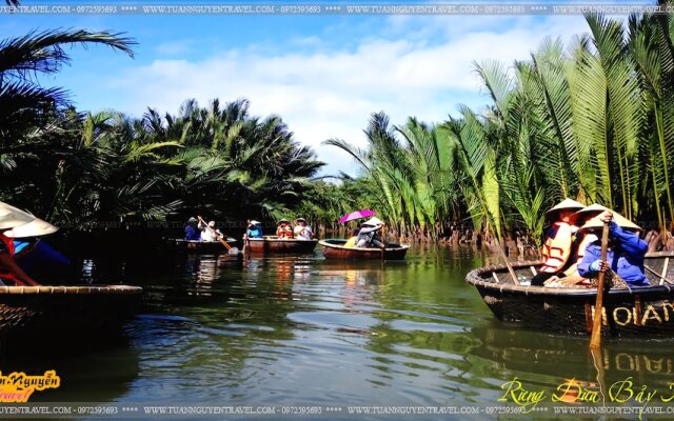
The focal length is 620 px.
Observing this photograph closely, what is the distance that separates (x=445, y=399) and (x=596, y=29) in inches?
285

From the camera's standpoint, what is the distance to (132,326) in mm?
7059

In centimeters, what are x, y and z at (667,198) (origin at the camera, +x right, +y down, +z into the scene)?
(611, -22, 1152)

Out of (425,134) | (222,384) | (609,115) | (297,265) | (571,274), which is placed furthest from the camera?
(425,134)

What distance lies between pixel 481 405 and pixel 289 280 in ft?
25.0

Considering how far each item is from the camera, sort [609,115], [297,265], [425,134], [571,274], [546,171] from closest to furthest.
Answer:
1. [571,274]
2. [609,115]
3. [546,171]
4. [297,265]
5. [425,134]

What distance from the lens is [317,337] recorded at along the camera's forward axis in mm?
6570

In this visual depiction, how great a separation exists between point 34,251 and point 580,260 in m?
5.99

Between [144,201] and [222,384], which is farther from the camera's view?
[144,201]

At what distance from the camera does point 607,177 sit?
10.4 meters

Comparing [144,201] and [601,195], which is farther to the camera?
[144,201]

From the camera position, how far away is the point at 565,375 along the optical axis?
5.14 m

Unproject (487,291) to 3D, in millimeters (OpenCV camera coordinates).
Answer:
(1714, 920, 7105)

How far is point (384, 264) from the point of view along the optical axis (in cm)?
1514

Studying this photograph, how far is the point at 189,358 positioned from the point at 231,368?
1.79ft

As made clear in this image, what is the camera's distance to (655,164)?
1044 cm

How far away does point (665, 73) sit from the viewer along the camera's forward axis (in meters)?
9.93

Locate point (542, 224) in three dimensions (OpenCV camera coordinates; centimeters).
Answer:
(418, 29, 1264)

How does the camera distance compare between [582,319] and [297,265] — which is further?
[297,265]

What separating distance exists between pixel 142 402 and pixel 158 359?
1.16m

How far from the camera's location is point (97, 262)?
1509cm

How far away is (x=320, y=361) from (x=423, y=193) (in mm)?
17288

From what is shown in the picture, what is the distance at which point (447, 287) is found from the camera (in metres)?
10.6
